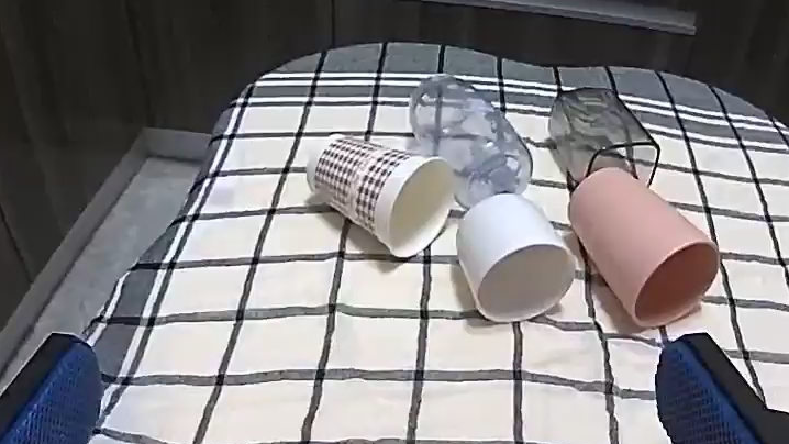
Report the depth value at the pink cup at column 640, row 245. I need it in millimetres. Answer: About 405 millimetres
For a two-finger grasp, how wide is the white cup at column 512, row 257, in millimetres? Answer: About 64 millimetres
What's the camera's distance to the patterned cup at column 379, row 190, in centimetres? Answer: About 45 centimetres
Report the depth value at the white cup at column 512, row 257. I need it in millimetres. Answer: About 397 millimetres
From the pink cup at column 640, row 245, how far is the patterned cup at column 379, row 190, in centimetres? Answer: About 18 centimetres
